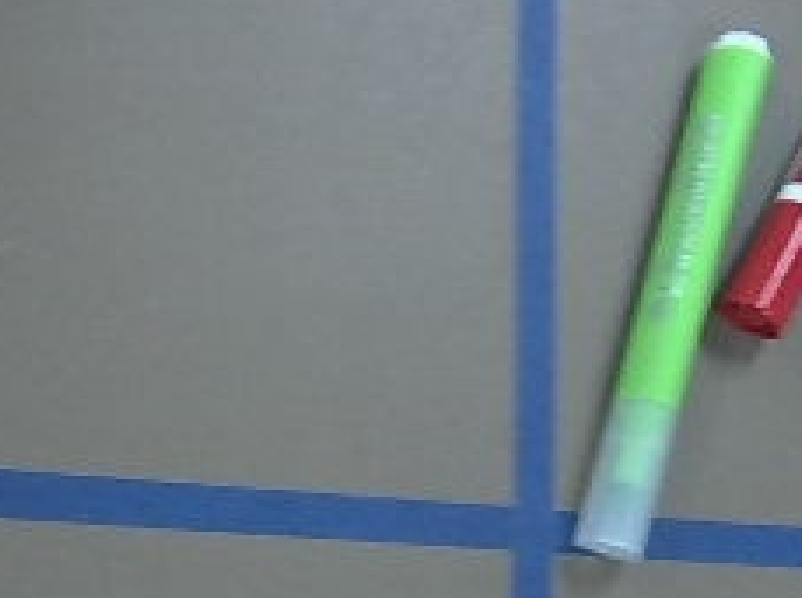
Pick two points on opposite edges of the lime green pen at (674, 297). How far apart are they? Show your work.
Actual size: about 13.4 cm
Edges: (605, 557), (745, 33)
Size in the image = sqrt((745 - 605)^2 + (557 - 33)^2) = 542 px
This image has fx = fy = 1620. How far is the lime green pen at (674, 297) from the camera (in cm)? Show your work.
Depth = focal length * actual size / size in the image = 1620 * 13.4 / 542 = 40.1 cm
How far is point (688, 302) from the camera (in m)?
0.378
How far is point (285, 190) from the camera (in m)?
0.361
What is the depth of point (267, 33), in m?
0.366
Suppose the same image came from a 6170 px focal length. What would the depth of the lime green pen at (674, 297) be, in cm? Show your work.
Depth = focal length * actual size / size in the image = 6170 * 13.4 / 542 = 152.5 cm
